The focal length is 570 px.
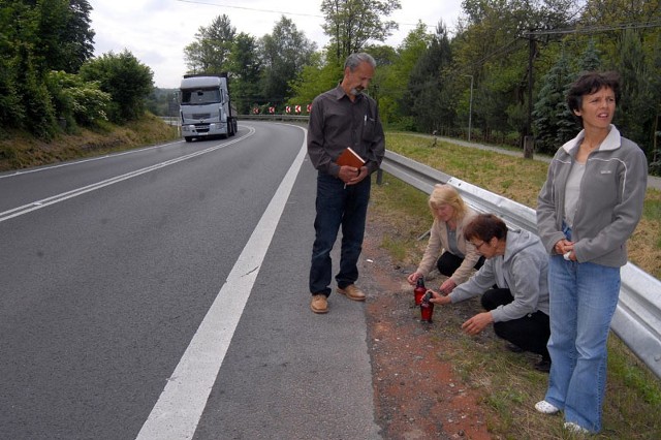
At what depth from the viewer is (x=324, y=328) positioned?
412cm

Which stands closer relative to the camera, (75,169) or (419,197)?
(419,197)

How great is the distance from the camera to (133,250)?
6.25 m

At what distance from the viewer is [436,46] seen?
58.6m

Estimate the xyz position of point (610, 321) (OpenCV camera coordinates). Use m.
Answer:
(1.38, 0.50, 2.82)

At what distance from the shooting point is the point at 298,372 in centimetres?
342

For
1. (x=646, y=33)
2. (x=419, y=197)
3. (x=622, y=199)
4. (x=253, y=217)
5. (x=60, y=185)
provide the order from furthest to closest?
(x=646, y=33) > (x=60, y=185) > (x=419, y=197) > (x=253, y=217) > (x=622, y=199)

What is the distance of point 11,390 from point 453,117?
55.0 metres

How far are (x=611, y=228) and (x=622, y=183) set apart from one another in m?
0.20

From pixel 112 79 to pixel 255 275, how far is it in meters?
26.7

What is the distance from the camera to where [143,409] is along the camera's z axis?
2.99 m

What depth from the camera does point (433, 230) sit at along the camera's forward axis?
190 inches

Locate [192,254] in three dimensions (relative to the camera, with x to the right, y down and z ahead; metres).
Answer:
(-1.47, 0.37, 6.10)

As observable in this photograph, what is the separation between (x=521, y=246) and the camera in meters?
3.57

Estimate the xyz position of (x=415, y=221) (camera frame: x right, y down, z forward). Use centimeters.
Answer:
(118, 2, 793)

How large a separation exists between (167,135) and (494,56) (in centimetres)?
2706

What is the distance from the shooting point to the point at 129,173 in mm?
13602

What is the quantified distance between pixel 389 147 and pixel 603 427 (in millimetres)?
22217

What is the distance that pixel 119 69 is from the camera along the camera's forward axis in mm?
28734

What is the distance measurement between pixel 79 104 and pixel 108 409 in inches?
896

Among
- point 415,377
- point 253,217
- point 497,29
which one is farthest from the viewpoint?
point 497,29

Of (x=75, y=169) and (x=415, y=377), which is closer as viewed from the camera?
(x=415, y=377)

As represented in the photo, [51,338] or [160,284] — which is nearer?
[51,338]
